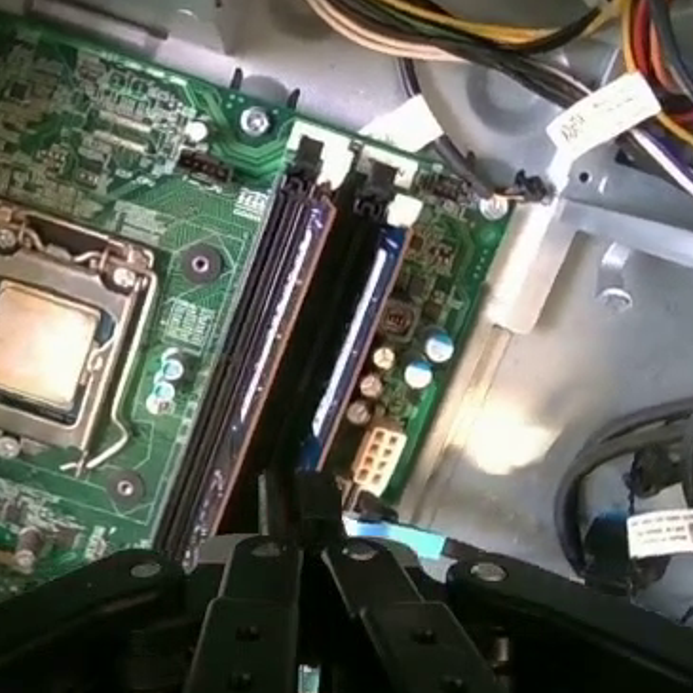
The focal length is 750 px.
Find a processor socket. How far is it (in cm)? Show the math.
Position in the image: (42, 348)
Endpoints: (13, 431), (78, 227)
Size in the image = √((78 − 13)² + (431 − 227)²) = 214 px
Real size ≈ 6.5 cm
Depth = focal length × real size / size in the image = 750 × 6.5 / 214 = 22.8 cm
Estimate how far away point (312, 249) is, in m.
0.195
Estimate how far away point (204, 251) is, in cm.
21.7
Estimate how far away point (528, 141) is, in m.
0.221
